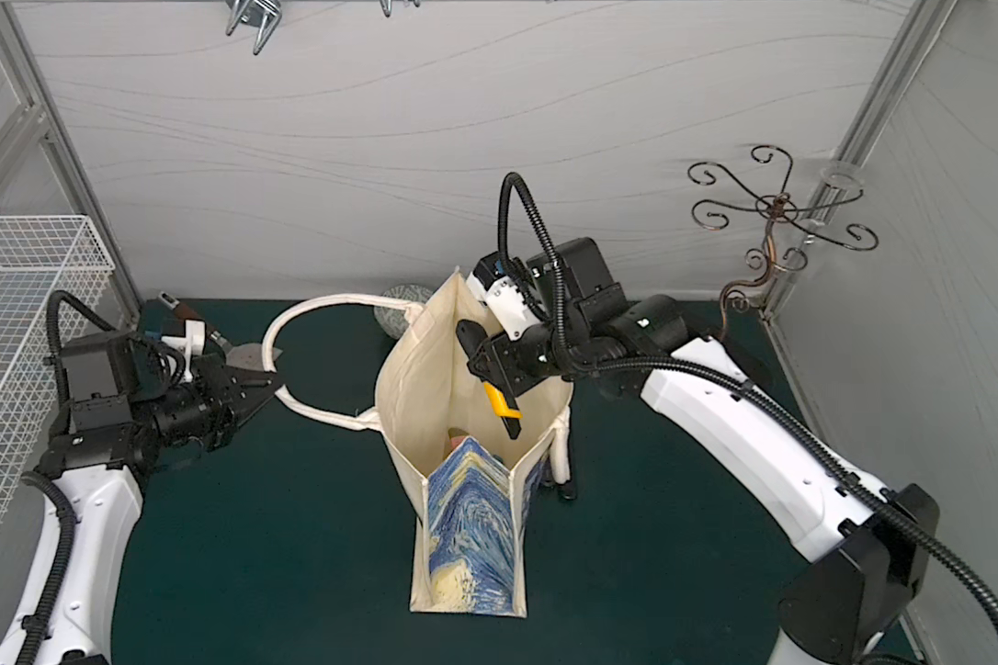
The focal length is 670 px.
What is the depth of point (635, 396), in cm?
56.9
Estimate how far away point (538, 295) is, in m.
0.629
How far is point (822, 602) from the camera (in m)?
0.480
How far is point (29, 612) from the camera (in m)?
0.449
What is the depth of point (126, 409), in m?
0.620
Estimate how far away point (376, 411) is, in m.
0.735
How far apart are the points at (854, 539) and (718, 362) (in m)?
0.158
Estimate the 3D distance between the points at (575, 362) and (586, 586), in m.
0.426
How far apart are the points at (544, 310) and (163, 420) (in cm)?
38.9
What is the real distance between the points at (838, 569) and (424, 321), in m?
0.507
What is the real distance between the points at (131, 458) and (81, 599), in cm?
14.5
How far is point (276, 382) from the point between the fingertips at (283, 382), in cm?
1.2
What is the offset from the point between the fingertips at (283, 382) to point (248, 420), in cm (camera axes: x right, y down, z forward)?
-2.9, 4.0, -4.1
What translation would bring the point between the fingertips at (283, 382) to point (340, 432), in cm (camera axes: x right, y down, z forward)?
7.1, 5.3, -4.2
